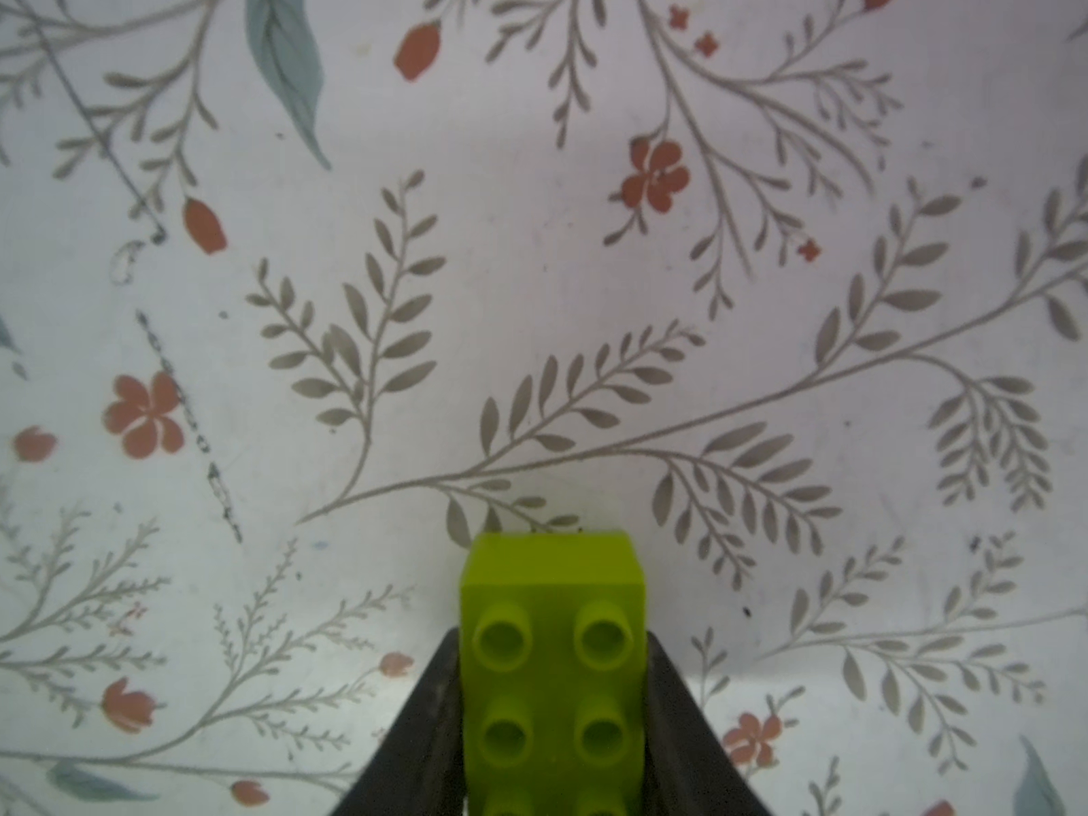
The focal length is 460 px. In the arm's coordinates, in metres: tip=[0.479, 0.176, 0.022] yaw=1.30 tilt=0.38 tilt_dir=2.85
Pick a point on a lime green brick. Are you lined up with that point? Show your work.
Lime green brick: at (555, 679)
Going straight down, the gripper lands at: (554, 659)
Error right in the picture ≈ 0.000 m
Error up in the picture ≈ 0.008 m, after correcting for the viewing angle (in raw pixels, the point is below the landing spot)
Picture right, in the arm's axes = (cos(yaw), sin(yaw)) = (cos(1.30), sin(1.30)) = (0.267, 0.964)
Picture up, in the arm's axes = (-sin(yaw), cos(yaw)) = (-0.964, 0.267)
Move = error right × picture right + error up × picture up = 0.000 × (0.267, 0.964) + 0.008 × (-0.964, 0.267) = (-0.008, 0.002) m
Target = tip + move = (0.479, 0.176) + (-0.008, 0.002) = (0.471, 0.178) m
Distance to move = √((-0.008)² + 0.002²) = 0.008 m
Lined up (within 0.02 m)? 0.008 < 0.02, so yes
